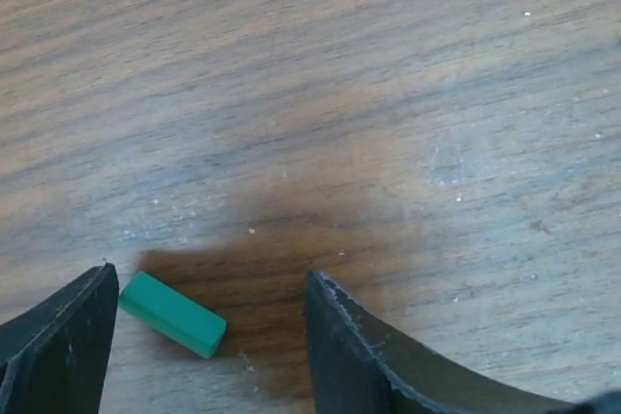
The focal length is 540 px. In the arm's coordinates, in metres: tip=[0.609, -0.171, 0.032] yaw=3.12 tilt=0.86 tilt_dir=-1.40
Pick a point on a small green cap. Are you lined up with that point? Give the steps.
Small green cap: pixel (173, 315)
Where the gripper would land if lowered straight down: (214, 278)
Gap right in the picture ≈ -0.009 m
Gap up in the picture ≈ -0.009 m
Picture right, in the arm's axes = (cos(yaw), sin(yaw)) = (cos(3.12), sin(3.12)) = (-1.000, 0.022)
Picture up, in the arm's axes = (-sin(yaw), cos(yaw)) = (-0.022, -1.000)
Move = gap right · picture right + gap up · picture up = -0.009 · (-1.000, 0.022) + (-0.009) · (-0.022, -1.000) = (0.009, 0.009) m
New position = tip + move = (0.609, -0.171) + (0.009, 0.009) = (0.618, -0.162) m
Length of the move = √(0.009² + 0.009²) = 0.013 m
Lined up (within 0.02 m)? 0.013 < 0.02, so yes
